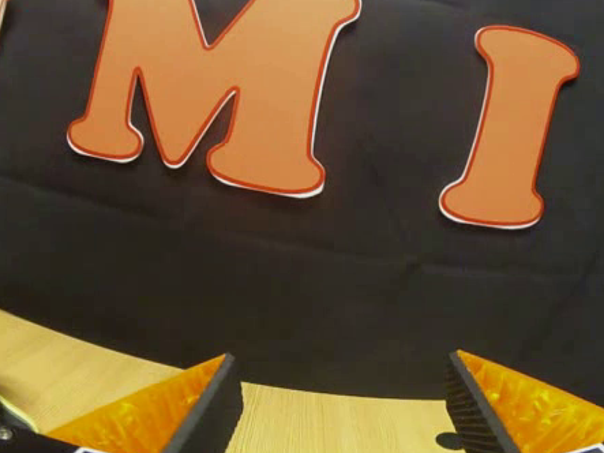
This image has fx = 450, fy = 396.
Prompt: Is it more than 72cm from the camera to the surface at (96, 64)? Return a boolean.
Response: False

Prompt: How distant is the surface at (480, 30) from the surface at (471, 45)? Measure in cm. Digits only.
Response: 2.8

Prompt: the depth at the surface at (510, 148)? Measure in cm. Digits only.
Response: 52.4

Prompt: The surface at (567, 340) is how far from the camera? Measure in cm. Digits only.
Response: 61.5

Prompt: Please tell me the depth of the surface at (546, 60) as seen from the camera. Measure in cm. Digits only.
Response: 48.7

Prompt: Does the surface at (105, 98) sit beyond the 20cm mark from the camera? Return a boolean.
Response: True

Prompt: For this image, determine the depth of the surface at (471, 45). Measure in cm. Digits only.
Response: 48.8

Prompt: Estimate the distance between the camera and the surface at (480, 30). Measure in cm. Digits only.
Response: 47.9

